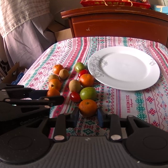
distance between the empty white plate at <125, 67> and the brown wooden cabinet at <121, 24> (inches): 7.9
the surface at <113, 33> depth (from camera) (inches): 13.5
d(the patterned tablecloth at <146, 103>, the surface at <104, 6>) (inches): 13.3
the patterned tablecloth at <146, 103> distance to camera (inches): 6.4
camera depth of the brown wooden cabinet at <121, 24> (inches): 12.0
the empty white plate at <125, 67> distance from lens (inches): 9.7
